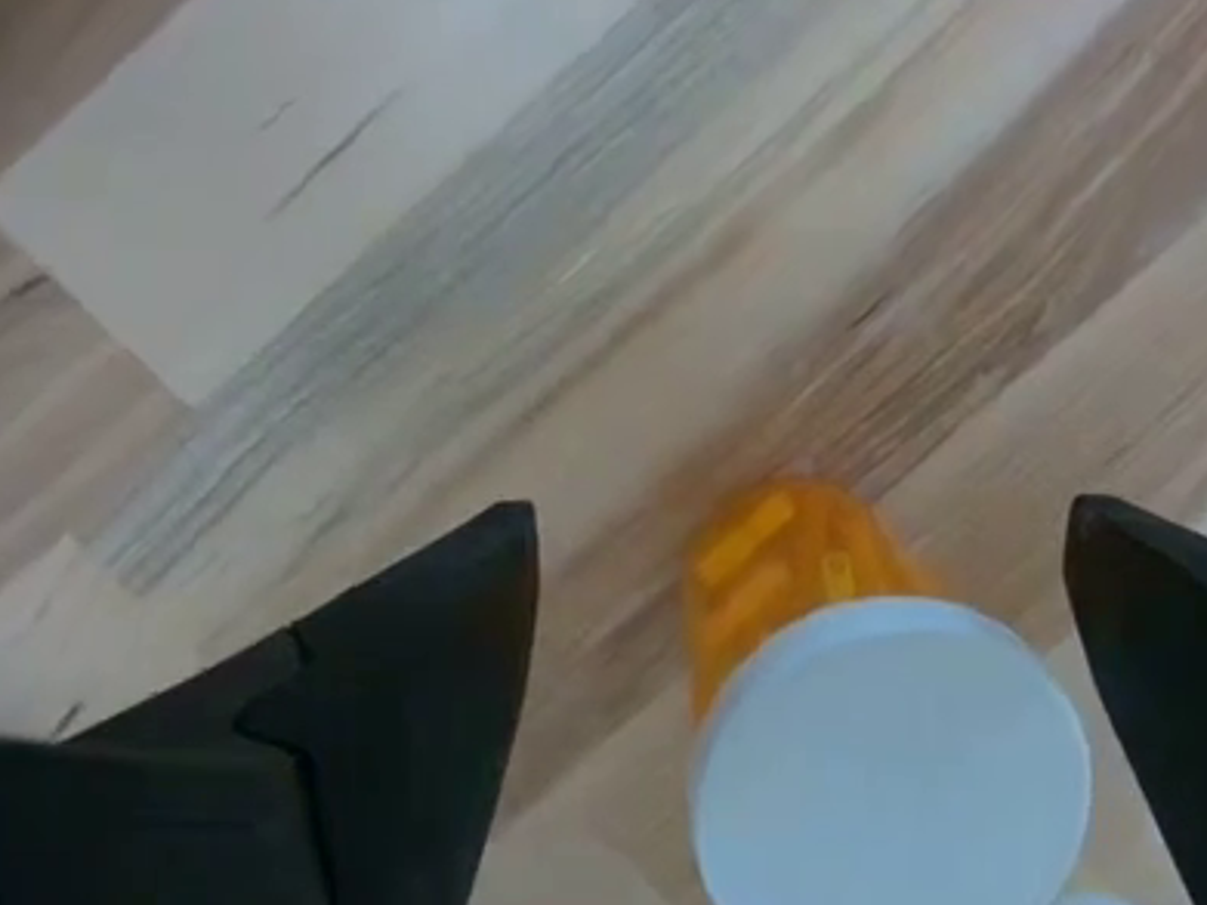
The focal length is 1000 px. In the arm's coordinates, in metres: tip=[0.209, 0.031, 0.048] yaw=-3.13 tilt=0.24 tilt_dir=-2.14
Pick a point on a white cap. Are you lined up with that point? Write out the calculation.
White cap: at (890, 792)
Where the gripper would land: (728, 435)
Error right in the picture ≈ 0.008 m
Error up in the picture ≈ -0.025 m
Picture right, in the arm's axes = (cos(yaw), sin(yaw)) = (cos(-3.13), sin(-3.13)) = (-1.000, -0.012)
Picture up, in the arm's axes = (-sin(yaw), cos(yaw)) = (0.012, -1.000)
Move = error right × picture right + error up × picture up = 0.008 × (-1.000, -0.012) + (-0.025) × (0.012, -1.000) = (-0.008, 0.025) m
Target = tip + move = (0.209, 0.031) + (-0.008, 0.025) = (0.201, 0.056) m
Length of the move = √((-0.008)² + 0.025²) = 0.026 m
Lined up (within 0.02 m)? 0.026 ≥ 0.02, so no
